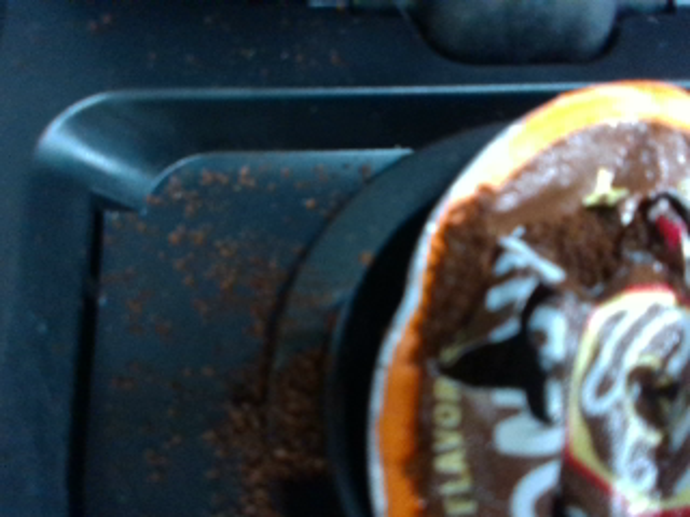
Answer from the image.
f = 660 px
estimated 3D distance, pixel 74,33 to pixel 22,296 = 2.9 cm
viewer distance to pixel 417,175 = 6.7 cm
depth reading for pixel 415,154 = 6.8 cm
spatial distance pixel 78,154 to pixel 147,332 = 2.0 cm
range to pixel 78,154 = 6.8 cm
